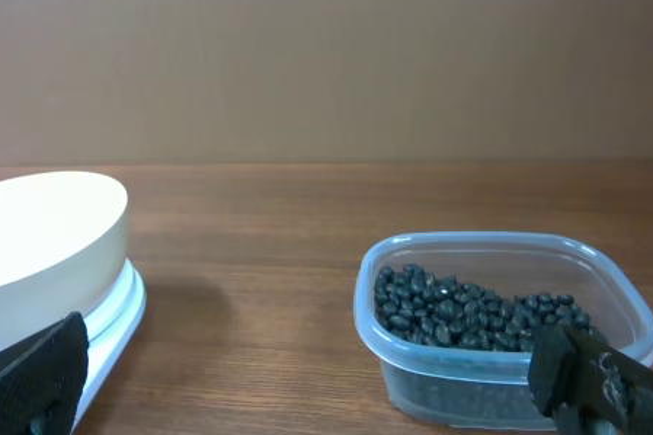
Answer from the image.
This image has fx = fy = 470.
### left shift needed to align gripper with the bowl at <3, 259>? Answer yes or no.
Yes.

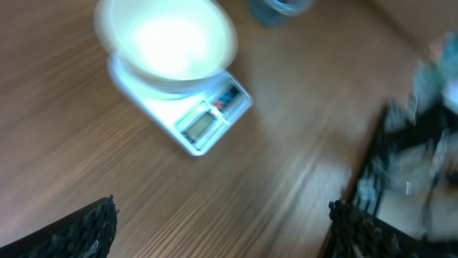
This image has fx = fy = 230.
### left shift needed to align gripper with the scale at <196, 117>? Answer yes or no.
Yes.

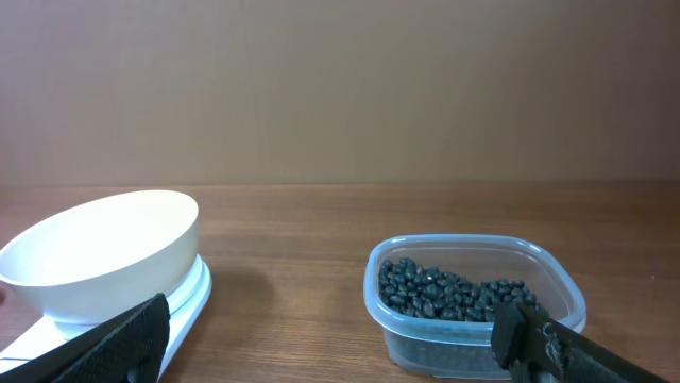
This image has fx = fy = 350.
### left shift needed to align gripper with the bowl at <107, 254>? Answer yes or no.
Yes.

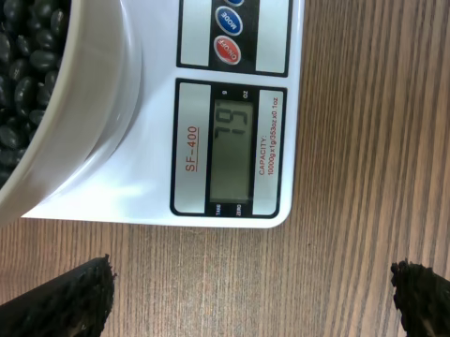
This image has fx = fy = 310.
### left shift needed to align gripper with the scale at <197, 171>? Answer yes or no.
Yes.

